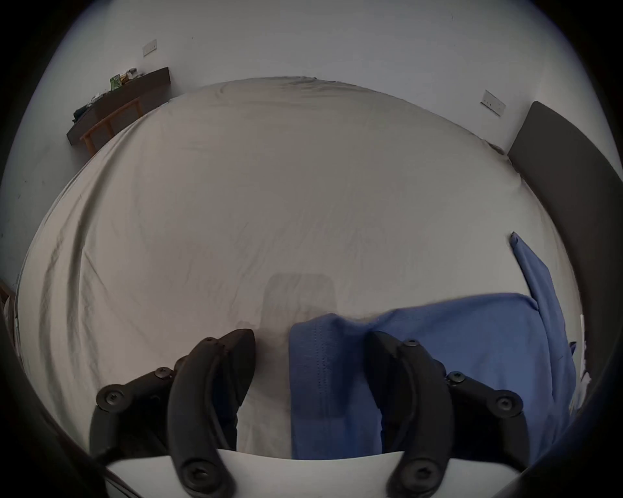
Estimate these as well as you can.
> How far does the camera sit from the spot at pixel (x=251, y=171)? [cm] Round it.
Its depth is about 19 centimetres.
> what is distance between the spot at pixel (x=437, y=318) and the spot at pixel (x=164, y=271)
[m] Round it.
It comes to 0.24 metres.
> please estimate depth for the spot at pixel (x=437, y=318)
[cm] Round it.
I'd say 14 centimetres.
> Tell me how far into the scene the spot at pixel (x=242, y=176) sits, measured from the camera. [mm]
About 189 millimetres from the camera.
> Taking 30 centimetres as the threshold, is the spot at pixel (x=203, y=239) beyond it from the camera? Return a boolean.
False
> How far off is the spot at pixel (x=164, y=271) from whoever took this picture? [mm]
About 122 millimetres from the camera.
